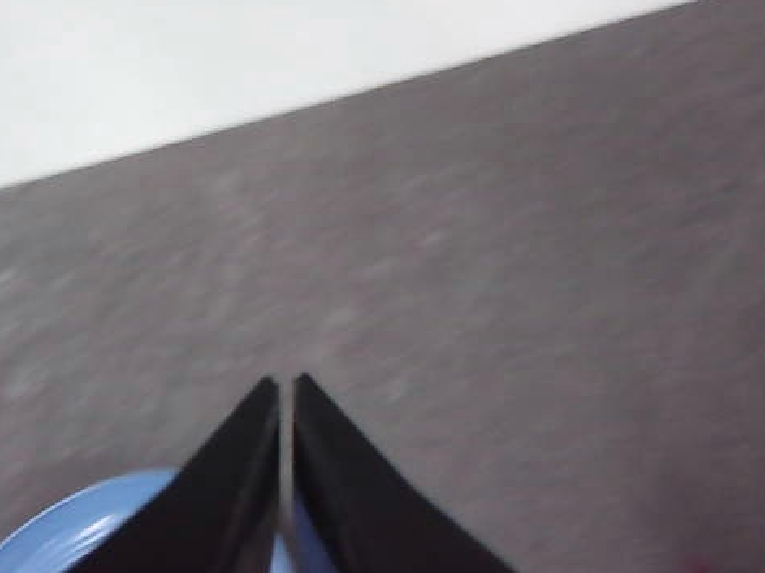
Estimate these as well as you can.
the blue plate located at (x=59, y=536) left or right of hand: left
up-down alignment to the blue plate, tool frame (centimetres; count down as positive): 22.7
